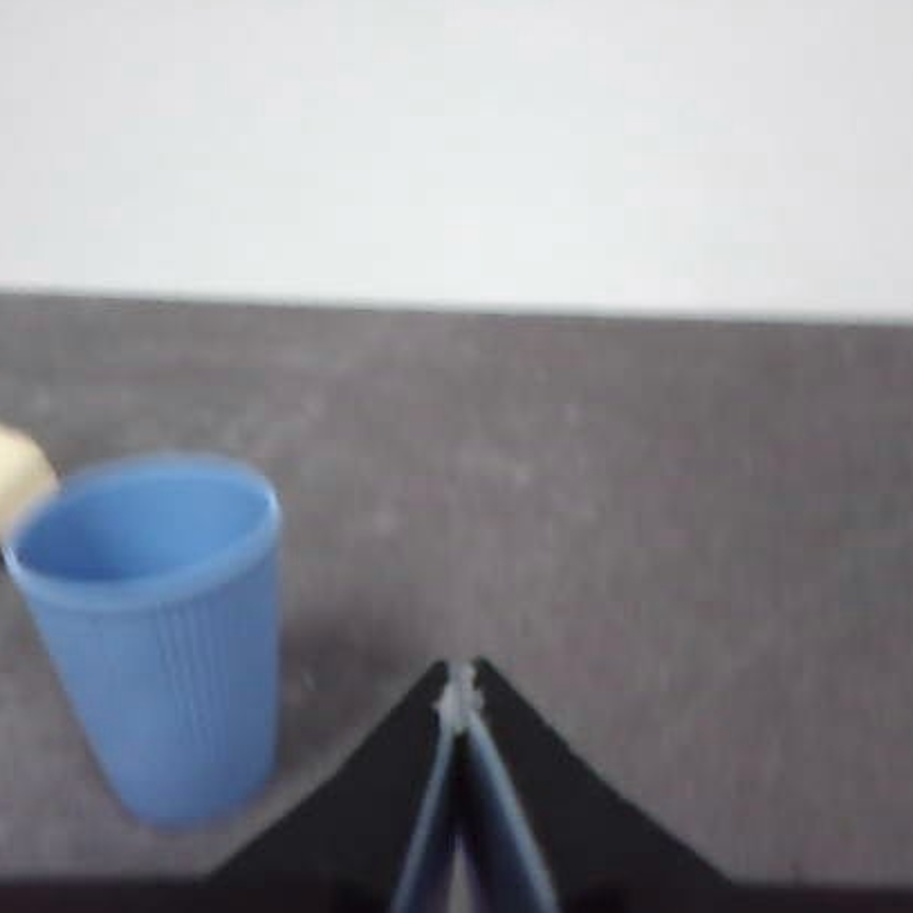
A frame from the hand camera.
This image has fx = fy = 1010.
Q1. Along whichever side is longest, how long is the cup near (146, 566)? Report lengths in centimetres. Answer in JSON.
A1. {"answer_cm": 12.2}

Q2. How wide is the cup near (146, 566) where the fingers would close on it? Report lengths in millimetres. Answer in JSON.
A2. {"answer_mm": 71}

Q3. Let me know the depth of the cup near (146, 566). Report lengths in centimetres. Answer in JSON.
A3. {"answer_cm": 36.2}

